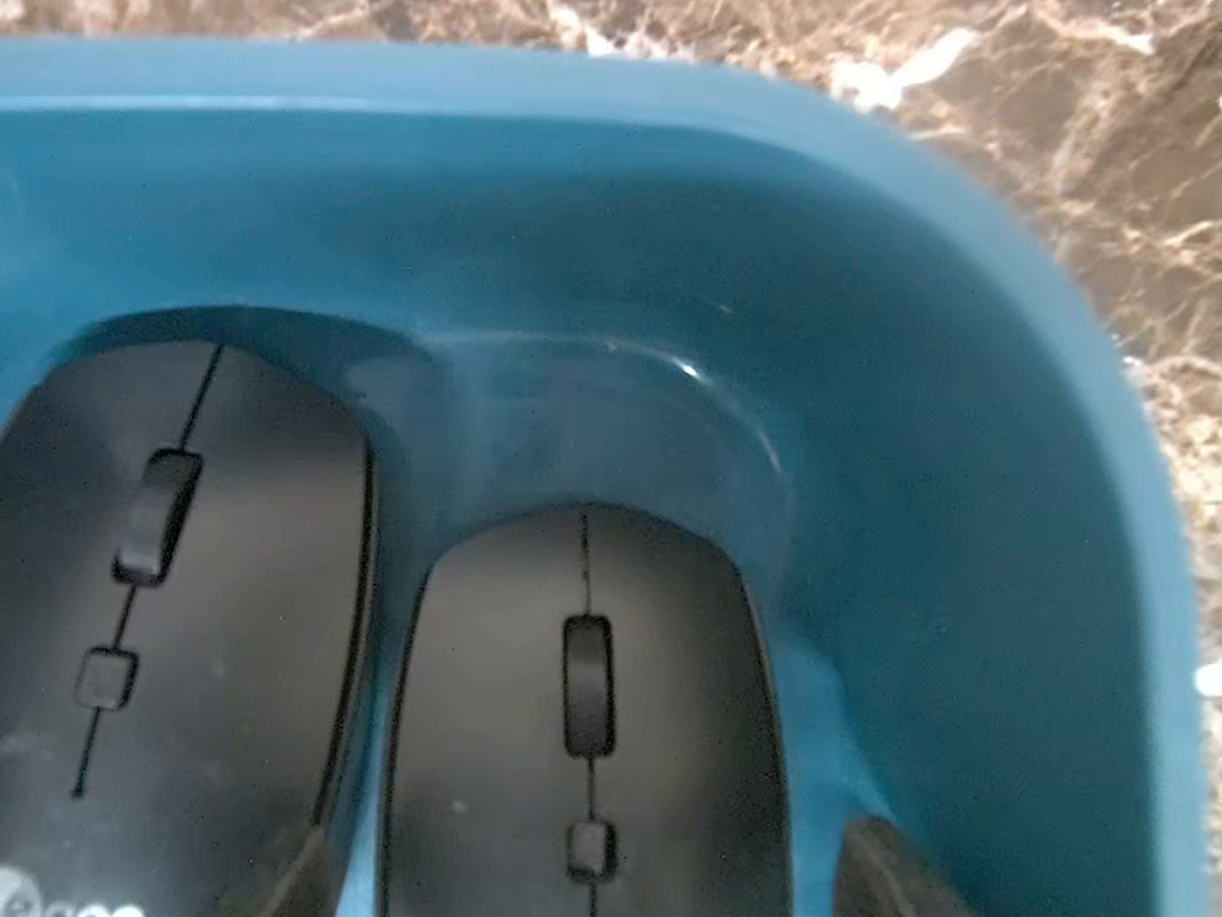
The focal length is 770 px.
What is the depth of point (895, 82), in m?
0.14
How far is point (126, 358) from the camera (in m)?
0.11
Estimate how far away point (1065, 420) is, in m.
0.07
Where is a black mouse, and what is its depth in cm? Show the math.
Pixel: (589, 783)
Edge pixels: (386, 810), (787, 810)
Size in pixels = 787 - 386 = 401 px
Physical size ≈ 5.1 cm
Depth = focal length × physical size / size in pixels = 770 × 5.1 / 401 = 9.8 cm
